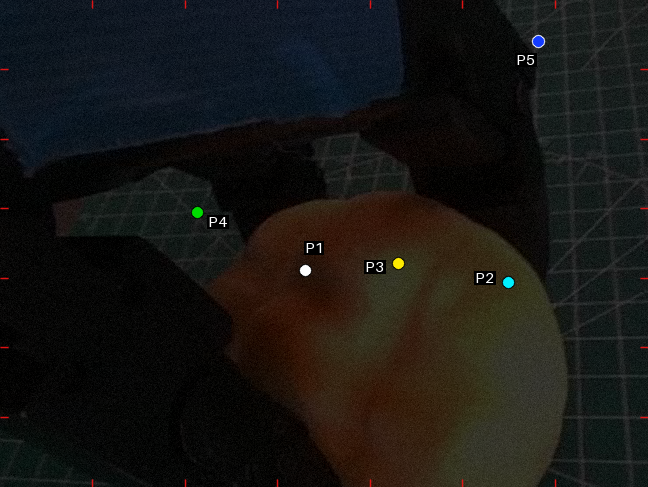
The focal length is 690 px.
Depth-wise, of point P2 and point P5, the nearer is point P2.
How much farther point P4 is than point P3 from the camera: 10.8 centimetres.
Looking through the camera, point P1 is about 12.2 centimetres away.
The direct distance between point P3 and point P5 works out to 14.2 centimetres.
